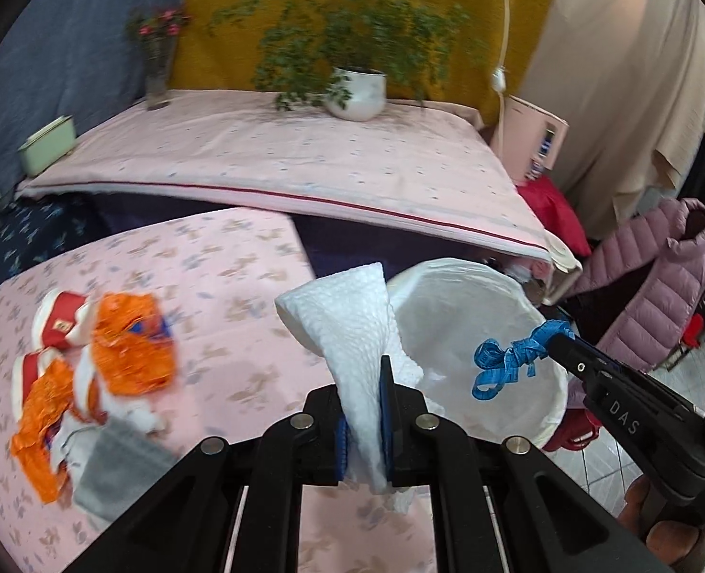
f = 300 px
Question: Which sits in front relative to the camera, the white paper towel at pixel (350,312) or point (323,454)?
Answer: point (323,454)

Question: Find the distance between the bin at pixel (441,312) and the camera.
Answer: 16 in

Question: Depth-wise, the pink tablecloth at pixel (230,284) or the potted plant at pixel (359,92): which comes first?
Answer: the pink tablecloth

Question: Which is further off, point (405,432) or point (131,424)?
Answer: point (131,424)

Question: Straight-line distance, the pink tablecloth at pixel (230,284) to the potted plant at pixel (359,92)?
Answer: 23 in

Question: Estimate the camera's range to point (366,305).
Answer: 5 in

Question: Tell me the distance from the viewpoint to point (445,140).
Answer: 27 in

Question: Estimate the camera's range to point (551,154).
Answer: 24 in

